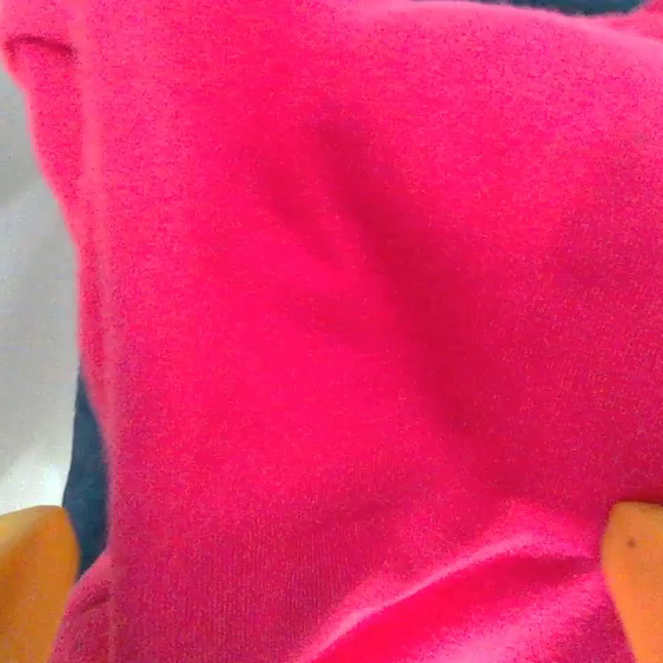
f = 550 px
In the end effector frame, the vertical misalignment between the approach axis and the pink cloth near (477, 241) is 4.6 centimetres up.
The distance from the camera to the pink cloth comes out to 9.1 centimetres.
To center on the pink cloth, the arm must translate right.
